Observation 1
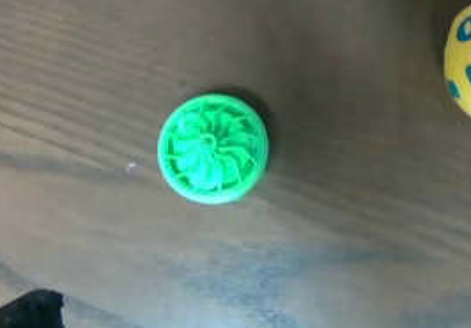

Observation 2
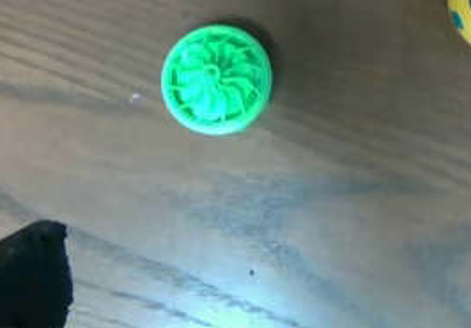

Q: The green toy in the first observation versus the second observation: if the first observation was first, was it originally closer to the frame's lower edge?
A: Yes
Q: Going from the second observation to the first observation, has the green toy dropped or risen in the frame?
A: Dropped
